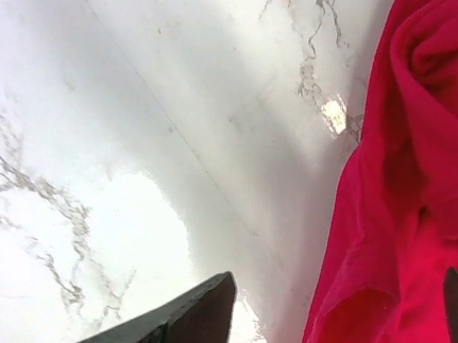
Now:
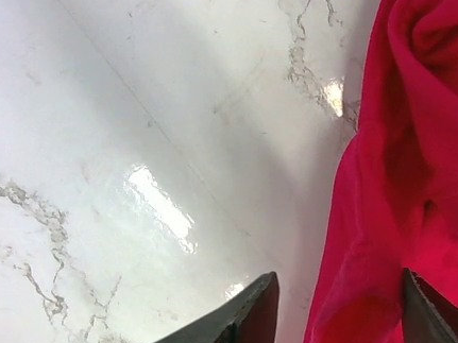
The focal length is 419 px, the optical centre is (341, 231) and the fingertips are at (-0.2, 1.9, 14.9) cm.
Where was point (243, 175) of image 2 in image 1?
[254, 180]
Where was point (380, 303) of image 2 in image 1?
[379, 297]
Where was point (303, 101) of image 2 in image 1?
[311, 114]
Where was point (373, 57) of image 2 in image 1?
[376, 76]
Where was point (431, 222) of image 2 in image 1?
[425, 228]
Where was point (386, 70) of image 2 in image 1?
[387, 88]
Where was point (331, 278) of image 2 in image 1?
[333, 274]
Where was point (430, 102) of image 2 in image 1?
[427, 118]
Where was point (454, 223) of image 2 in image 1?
[446, 227]
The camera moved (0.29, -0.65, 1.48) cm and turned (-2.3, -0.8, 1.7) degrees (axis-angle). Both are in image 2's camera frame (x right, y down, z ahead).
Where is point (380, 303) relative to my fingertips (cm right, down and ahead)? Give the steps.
Same point in image 1: (379, 297)
Lens distortion: small
Without the rotation = (379, 297) rotated by (2.3, 0.8, -1.7) degrees = (386, 279)
Parallax in y = 279 - 303 = -24 px
Pixels from centre = 279 - 231 = 48 px
Depth = (focal length * move down - pixels from centre * move ahead) / parallax = (419 * (-0.65) - 48 * 1.48) / (-24) = (-272.35 - 71.04) / (-24) = -343.39 / (-24) = 14.3 cm
Right of the camera = (x - centre x) * depth / focal length = (380 - 341) * 14.3 / 419 = 1.3 cm
Down from the camera = (y - centre y) * depth / focal length = (303 - 231) * 14.3 / 419 = 2.5 cm
Offset = (right, down, depth) - fingertips = (1.3, 2.5, 14.3) - (-0.2, 1.9, 14.9) = (1.5, 0.6, -0.6) cm
Between the fingers? yes
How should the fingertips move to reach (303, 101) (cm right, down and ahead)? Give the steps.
Same point in image 1: (311, 114)
Lens distortion: small
Without the rotation = (311, 114) rotated by (2.3, 0.8, -1.7) degrees = (313, 97)
Parallax in x = 313 - 303 = 10 px
Pixels from centre = 313 - 341 = -28 px
Depth = (focal length * move right - pixels from centre * move ahead) / parallax = (419 * 0.29 - (-28) * 1.48) / 10 = (121.51 - (-41.44)) / 10 = 162.95 / 10 = 16.3 cm
Right of the camera = (x - centre x) * depth / focal length = (303 - 341) * 16.3 / 419 = -1.5 cm
Down from the camera = (y - centre y) * depth / focal length = (101 - 231) * 16.3 / 419 = -5.1 cm
Offset = (right, down, depth) - fingertips = (-1.5, -5.1, 16.3) - (-0.2, 1.9, 14.9) = (-1.3, -7.0, 1.4) cm
Between the fingers? no
